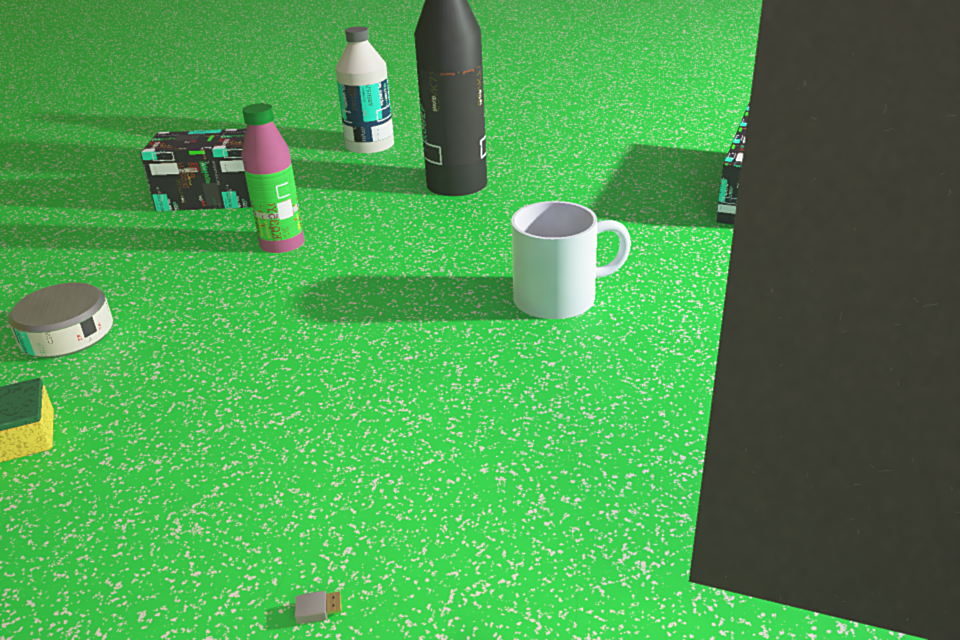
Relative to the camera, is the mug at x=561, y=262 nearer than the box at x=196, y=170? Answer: Yep.
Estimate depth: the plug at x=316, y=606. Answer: 53.9cm.
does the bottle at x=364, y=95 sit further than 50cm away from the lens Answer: Yep.
